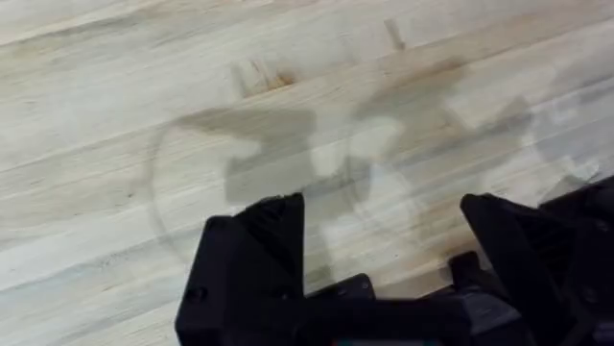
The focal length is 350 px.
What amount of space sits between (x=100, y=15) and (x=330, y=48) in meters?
0.290

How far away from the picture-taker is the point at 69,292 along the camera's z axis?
451 millimetres

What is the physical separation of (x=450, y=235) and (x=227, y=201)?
338 mm

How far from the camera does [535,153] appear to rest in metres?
0.546

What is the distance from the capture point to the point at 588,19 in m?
0.538

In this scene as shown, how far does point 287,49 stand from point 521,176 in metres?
0.407

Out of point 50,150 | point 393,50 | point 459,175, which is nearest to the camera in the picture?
point 50,150

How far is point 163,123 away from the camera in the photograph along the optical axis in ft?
1.475

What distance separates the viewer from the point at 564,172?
0.558 meters

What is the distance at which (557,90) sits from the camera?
541 millimetres

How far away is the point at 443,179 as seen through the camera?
524mm

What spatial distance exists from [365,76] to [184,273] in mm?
366

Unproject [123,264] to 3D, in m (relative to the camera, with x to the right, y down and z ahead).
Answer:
(-0.237, 0.116, 0.459)

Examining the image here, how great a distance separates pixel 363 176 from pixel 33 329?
0.477m

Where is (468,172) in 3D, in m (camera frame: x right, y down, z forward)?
(0.249, -0.006, 0.529)

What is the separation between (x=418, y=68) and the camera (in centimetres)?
50.0

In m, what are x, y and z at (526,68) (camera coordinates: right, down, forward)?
(0.336, -0.163, 0.528)

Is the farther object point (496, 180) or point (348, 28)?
point (496, 180)

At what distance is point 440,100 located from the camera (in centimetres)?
51.0

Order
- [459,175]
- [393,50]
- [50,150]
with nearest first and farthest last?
[50,150] < [393,50] < [459,175]

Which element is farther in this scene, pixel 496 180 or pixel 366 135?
pixel 496 180

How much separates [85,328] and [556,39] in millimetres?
789

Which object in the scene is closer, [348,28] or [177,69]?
[177,69]
